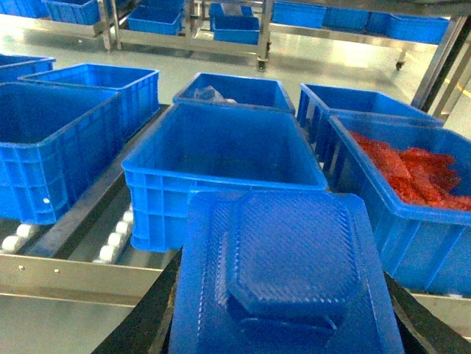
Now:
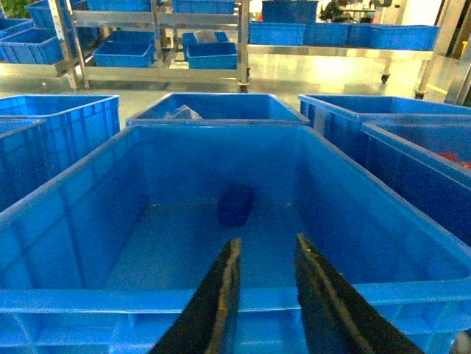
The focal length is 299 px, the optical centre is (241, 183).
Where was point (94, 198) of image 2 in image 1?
[162, 145]
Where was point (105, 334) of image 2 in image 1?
[185, 188]
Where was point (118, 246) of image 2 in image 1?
hidden
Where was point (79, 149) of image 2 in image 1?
[134, 112]
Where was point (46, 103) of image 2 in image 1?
[103, 71]
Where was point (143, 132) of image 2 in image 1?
[185, 108]
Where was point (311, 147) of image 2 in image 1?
[290, 129]
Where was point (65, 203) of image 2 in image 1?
[154, 146]
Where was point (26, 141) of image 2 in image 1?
[112, 106]
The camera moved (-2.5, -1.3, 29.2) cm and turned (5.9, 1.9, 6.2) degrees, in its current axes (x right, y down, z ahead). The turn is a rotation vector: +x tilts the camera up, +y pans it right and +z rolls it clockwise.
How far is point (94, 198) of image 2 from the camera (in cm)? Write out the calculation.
Match in image 1: (162, 145)
Lens distortion: small
With the camera's turn undone = (162, 145) rotated by (-5.9, -1.9, -6.2) degrees = (150, 185)
Parallax in x = 150 - 94 = 56 px
Pixels from centre = 150 - 241 = -91 px
Depth = (focal length * move right - pixels from centre * move ahead) / parallax = (299 * (-2.5) - (-91) * 29.2) / 56 = (-747.5 - (-2657.2)) / 56 = 1909.7 / 56 = 34.1 cm
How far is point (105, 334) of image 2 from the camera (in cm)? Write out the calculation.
Match in image 1: (185, 188)
Lens distortion: small
With the camera's turn undone = (185, 188) rotated by (-5.9, -1.9, -6.2) degrees = (177, 226)
Parallax in y = 226 - 334 = -108 px
Pixels from centre = 226 - 183 = 43 px
Depth = (focal length * move down - pixels from centre * move ahead) / parallax = (299 * (-1.3) - 43 * 29.2) / (-108) = (-388.7 - 1255.6) / (-108) = -1644.3 / (-108) = 15.2 cm
